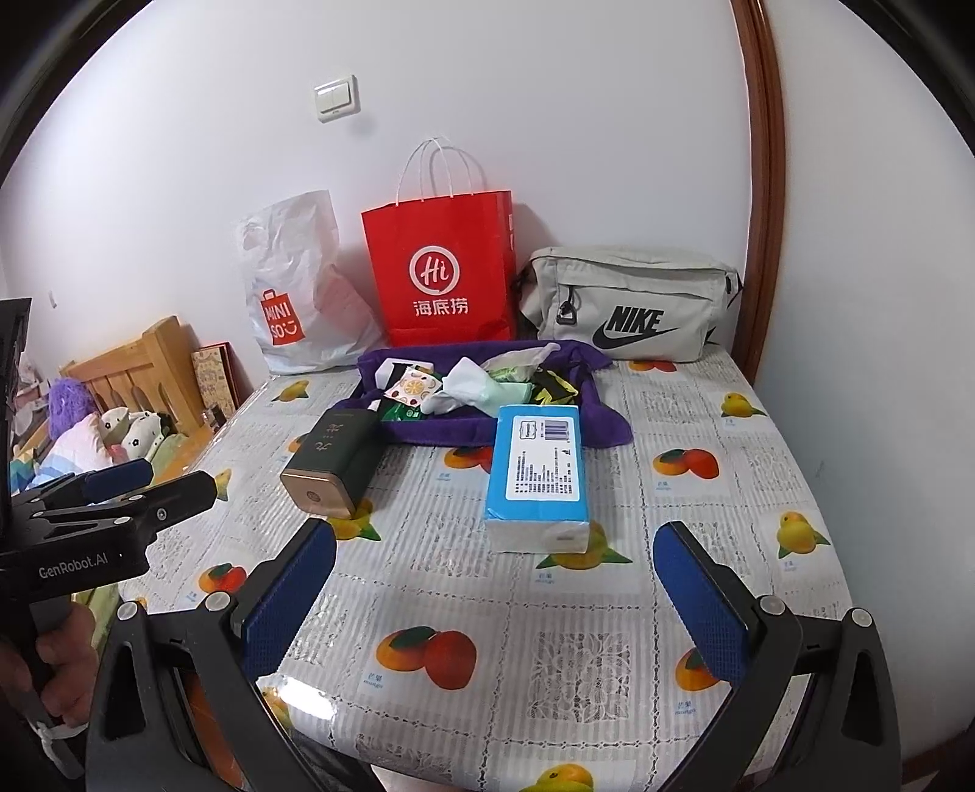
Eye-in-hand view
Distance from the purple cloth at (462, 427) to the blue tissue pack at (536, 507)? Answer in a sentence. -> The blue tissue pack at (536, 507) and the purple cloth at (462, 427) are 165 mm apart.
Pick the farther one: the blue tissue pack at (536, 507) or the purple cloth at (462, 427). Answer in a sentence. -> In this photo, of the blue tissue pack at (536, 507) and the purple cloth at (462, 427), the more distant one is the purple cloth.
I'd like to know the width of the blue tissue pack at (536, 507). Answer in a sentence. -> Side to side, the width of the blue tissue pack at (536, 507) is about 87 mm.
